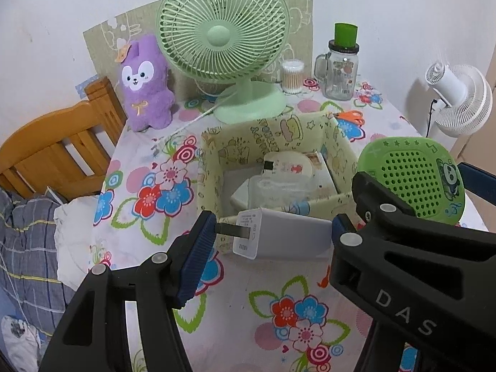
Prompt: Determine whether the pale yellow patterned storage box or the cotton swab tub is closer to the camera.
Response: the pale yellow patterned storage box

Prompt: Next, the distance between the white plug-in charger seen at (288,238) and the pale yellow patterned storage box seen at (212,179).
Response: 20.2 centimetres

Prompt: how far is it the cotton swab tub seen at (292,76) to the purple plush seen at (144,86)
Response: 35.4 centimetres

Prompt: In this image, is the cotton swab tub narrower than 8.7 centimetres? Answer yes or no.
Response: yes

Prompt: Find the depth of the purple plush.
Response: 41.9 centimetres

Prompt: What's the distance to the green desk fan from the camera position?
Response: 28.2 centimetres

